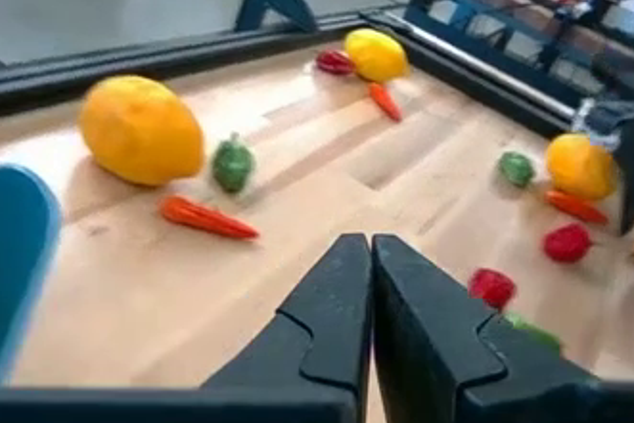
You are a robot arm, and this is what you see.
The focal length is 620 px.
Q: Which side of the round yellow-orange lemon at <142, 133> is its far side from the gripper, right or left, as the camera sees it?
A: left
Q: Would a rightward sideways sweep of the gripper, in the camera's view, be the direction that could clip the round yellow-orange lemon at <142, 133>?
A: no
